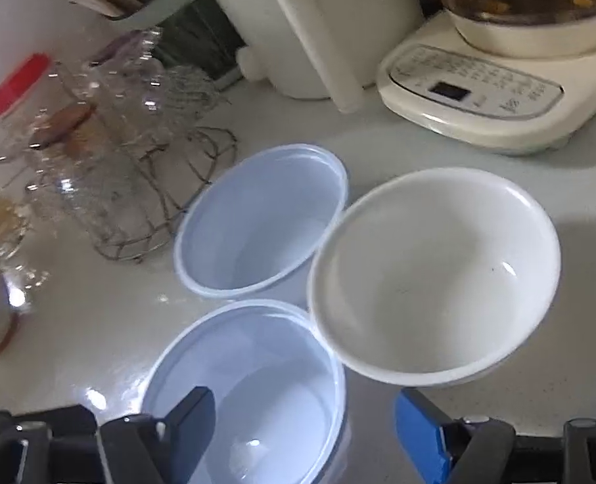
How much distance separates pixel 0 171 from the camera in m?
0.583

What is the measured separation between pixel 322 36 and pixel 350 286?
0.181 metres

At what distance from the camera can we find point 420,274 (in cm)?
26.3

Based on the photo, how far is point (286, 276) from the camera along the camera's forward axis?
0.823 feet

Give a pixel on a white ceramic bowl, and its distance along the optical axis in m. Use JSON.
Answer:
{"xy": [434, 275], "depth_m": 0.263}

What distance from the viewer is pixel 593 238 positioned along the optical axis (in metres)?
0.233

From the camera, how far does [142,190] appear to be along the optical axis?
1.254 ft

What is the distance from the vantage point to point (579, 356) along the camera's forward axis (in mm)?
199

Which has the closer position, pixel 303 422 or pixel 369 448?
pixel 369 448

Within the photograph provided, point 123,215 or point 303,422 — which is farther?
point 123,215

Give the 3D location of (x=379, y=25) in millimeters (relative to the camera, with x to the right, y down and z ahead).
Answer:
(65, -176, 363)

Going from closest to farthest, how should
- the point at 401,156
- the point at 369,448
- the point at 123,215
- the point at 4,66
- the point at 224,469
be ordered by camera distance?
1. the point at 369,448
2. the point at 224,469
3. the point at 401,156
4. the point at 123,215
5. the point at 4,66

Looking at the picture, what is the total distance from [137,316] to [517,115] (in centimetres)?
30.3

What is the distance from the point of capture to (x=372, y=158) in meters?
0.351

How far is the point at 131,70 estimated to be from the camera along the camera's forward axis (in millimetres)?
366

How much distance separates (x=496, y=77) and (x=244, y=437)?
0.899 ft

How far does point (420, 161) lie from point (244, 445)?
0.713ft

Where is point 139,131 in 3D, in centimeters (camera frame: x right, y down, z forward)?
(-12.3, -8.8, 36.1)
